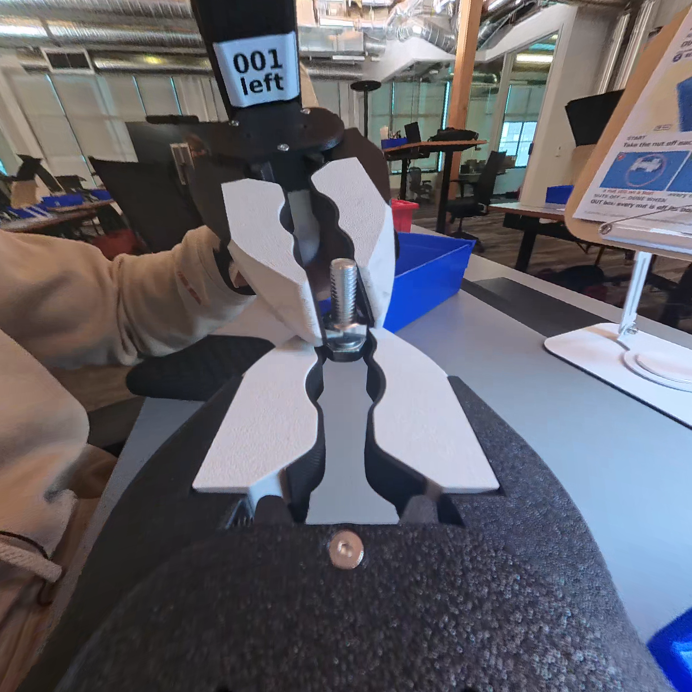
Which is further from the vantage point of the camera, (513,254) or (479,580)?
(513,254)

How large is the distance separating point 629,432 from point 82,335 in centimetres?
54.6

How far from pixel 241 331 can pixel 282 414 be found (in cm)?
43.8

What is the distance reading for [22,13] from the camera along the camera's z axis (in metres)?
3.498

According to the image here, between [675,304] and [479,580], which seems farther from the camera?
[675,304]

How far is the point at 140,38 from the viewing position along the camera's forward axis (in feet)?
13.454

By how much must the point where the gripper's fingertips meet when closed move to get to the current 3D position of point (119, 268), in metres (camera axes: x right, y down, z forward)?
(-0.238, -0.074, 0.161)

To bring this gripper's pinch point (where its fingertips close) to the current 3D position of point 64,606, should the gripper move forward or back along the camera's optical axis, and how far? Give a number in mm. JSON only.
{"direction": "forward", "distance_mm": 39}

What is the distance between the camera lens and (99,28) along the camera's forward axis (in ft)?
12.861

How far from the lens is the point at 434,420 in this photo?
7.9 centimetres

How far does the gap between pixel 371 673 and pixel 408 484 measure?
0.033 m

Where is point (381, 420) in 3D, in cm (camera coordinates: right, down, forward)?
(1.0, 2.0, 7.9)

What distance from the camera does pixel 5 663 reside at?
0.163 m

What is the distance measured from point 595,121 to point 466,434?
225.4 centimetres

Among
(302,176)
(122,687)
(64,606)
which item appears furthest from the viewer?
(64,606)

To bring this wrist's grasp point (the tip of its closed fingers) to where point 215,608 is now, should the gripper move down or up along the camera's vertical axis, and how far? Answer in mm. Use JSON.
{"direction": "down", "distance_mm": 47}

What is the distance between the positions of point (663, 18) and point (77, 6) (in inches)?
270.53

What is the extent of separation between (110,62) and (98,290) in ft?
24.576

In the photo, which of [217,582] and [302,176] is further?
[302,176]

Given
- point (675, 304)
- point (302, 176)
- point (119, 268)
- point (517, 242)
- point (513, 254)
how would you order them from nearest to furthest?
point (302, 176), point (119, 268), point (675, 304), point (513, 254), point (517, 242)

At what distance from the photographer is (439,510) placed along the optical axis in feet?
0.209

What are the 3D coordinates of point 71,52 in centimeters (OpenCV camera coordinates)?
(-441.0, -471.7, 466.5)

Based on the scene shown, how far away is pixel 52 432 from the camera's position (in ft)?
0.754

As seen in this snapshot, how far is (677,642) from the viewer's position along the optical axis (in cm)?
12.3

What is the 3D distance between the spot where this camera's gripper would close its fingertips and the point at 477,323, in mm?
403

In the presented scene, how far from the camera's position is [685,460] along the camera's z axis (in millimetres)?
254

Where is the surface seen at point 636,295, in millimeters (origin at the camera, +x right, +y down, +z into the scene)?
(378, -66, 378)
